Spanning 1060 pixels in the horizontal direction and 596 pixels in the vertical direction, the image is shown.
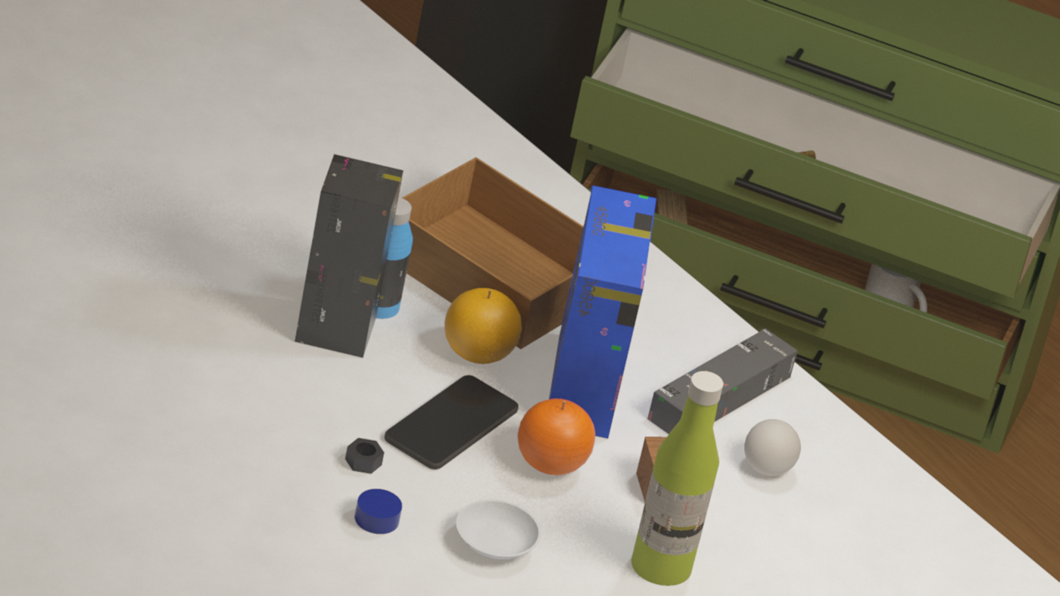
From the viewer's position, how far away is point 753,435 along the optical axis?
13.979 ft

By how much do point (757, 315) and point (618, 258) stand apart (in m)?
1.58

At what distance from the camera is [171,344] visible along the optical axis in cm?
429.1

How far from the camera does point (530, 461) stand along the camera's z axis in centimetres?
420.6

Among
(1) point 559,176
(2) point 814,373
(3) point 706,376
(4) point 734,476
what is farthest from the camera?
(2) point 814,373

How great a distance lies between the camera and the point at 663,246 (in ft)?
18.67

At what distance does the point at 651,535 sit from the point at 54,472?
22.64 inches

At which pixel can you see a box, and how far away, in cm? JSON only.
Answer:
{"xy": [738, 374], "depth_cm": 434.6}

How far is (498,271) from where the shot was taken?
447.4 centimetres

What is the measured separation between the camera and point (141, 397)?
4.22 m

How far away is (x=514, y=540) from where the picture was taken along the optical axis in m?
4.13

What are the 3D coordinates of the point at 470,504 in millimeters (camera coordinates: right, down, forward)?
(-57, 199, 4143)

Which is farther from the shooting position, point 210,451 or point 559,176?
point 559,176

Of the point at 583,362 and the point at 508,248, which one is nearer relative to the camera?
the point at 583,362

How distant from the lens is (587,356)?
4230 mm

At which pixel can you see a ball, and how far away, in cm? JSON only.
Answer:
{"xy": [772, 447], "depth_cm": 424.9}

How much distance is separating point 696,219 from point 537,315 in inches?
58.58

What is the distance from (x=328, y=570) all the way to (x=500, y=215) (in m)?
0.60

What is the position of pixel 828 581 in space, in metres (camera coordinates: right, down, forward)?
(0.291, 0.276, 4.173)
